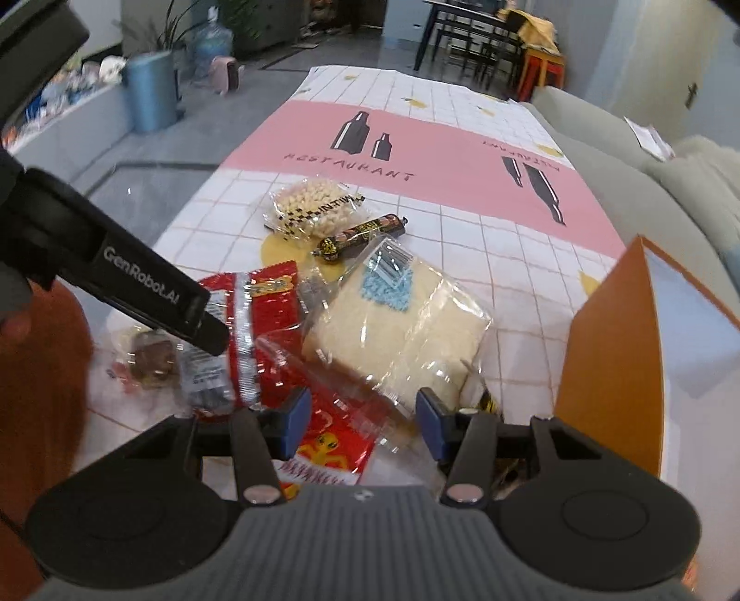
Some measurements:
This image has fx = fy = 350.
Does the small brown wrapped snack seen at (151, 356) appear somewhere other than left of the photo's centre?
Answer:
No
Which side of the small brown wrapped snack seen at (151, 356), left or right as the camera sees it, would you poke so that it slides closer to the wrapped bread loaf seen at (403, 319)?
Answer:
Left
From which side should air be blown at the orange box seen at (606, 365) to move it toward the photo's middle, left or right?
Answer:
Right
